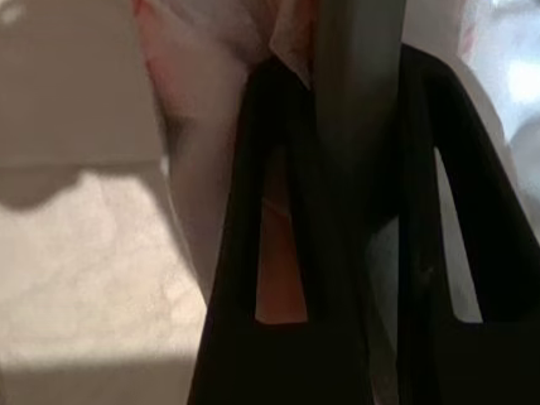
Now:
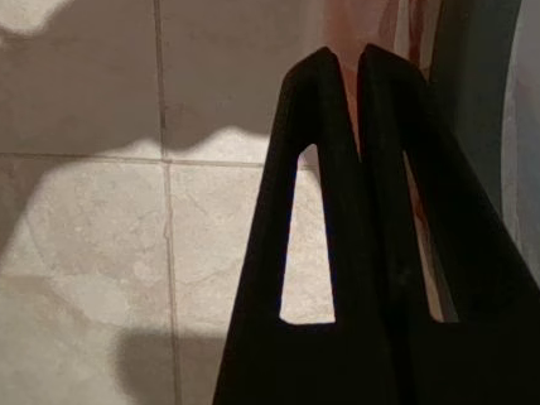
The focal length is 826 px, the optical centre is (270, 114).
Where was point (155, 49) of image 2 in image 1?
out of view
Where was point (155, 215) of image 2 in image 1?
out of view
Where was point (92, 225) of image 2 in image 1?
out of view
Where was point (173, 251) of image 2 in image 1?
out of view
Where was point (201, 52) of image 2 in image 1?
out of view
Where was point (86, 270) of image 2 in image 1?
out of view
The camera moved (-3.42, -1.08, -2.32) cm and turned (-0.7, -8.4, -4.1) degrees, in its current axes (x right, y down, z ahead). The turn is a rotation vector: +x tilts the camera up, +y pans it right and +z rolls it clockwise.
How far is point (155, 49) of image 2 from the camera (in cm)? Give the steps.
In image 1: out of view, so can't triangulate
Estimated depth ≈ 43.9 cm
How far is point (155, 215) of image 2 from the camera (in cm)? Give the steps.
In image 1: out of view, so can't triangulate
Estimated depth ≈ 46.8 cm
